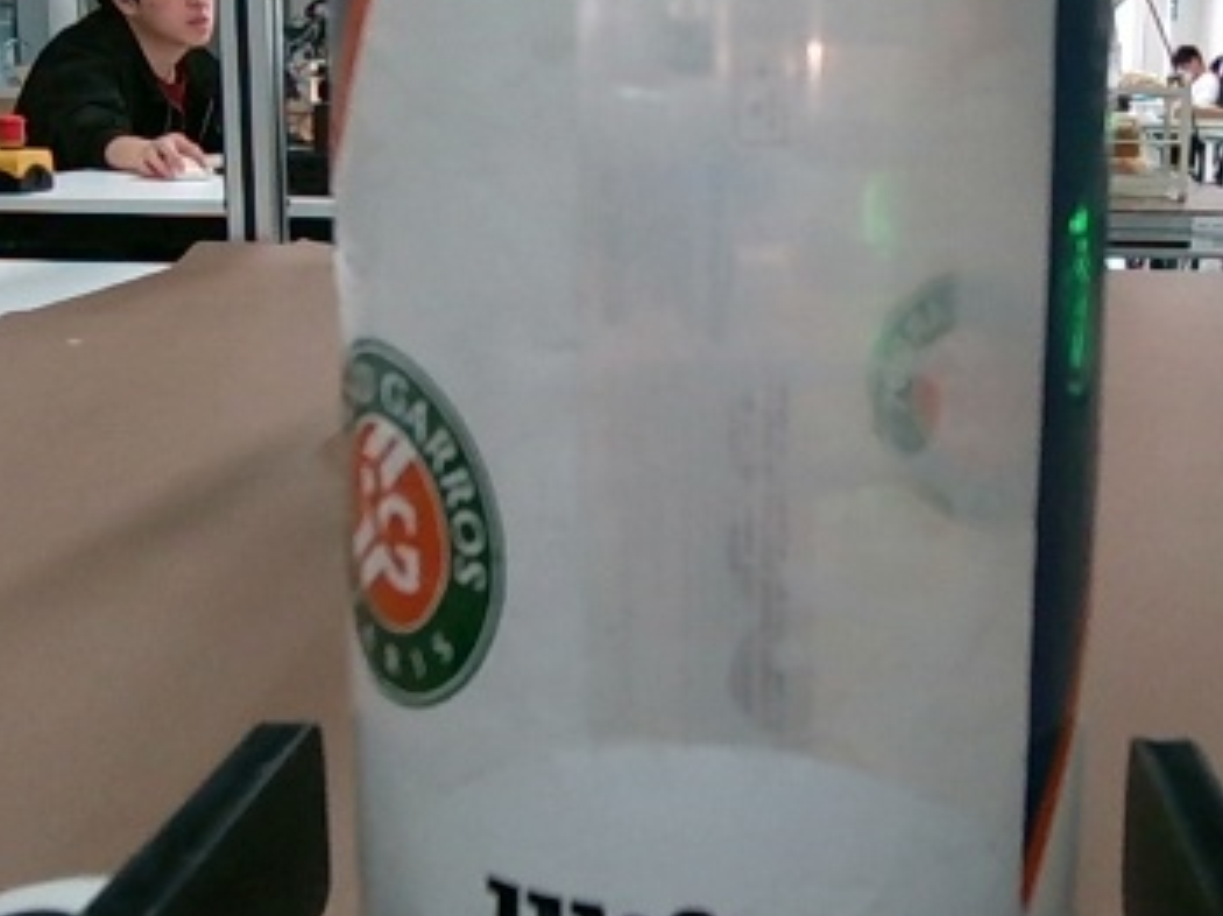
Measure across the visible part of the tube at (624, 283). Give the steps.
Physical size ~ 6.4 cm
Opposite edges: (337, 283), (1102, 283)
Size in pixels = 1102 - 337 = 765 px
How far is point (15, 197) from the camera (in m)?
1.711
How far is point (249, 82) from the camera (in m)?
1.120
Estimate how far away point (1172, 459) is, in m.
0.582
